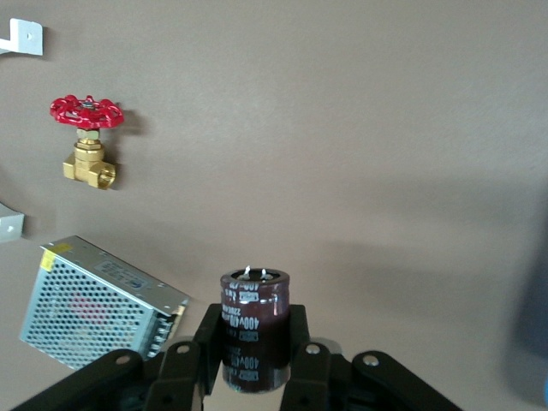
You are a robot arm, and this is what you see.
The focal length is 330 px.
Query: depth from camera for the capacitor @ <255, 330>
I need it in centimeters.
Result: 13.1 centimeters.
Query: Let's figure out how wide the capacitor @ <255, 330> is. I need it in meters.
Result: 0.026 meters.
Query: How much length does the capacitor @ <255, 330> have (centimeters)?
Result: 5.0 centimeters.
